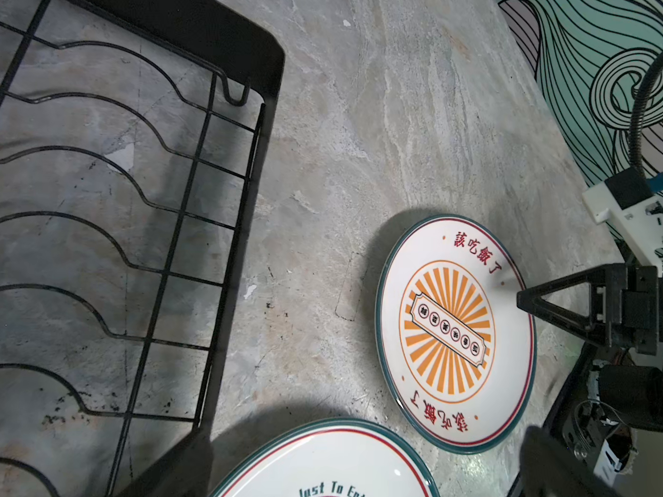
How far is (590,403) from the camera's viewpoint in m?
0.337

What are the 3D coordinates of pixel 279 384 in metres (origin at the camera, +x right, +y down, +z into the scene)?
(-0.035, 0.089, 0.228)

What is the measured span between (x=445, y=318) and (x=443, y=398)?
0.218 ft

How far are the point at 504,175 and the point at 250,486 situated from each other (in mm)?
401

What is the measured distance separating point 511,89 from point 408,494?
48.2 centimetres

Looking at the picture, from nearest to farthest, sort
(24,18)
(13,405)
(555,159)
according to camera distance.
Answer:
(13,405)
(24,18)
(555,159)

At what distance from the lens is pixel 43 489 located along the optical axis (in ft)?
0.556

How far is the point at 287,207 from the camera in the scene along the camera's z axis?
260mm

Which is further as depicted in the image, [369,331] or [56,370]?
[369,331]

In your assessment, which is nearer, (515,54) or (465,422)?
(465,422)

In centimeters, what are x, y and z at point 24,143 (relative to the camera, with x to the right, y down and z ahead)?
(-16.7, -5.4, 19.8)

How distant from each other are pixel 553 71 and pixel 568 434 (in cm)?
52.2

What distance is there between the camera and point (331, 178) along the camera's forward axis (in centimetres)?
28.4

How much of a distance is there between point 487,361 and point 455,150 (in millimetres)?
221

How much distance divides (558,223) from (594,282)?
0.640ft

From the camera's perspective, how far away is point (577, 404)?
33.1cm

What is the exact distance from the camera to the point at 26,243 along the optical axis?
0.188m

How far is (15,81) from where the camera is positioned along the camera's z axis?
202mm

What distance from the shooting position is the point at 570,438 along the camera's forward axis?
31.6 cm

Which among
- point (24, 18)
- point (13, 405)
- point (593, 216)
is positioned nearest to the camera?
point (13, 405)

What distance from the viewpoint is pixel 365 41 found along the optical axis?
33.7 cm

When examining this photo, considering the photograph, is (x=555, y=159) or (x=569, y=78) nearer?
(x=555, y=159)

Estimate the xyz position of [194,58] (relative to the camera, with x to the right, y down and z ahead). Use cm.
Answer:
(-9.0, -11.9, 22.7)
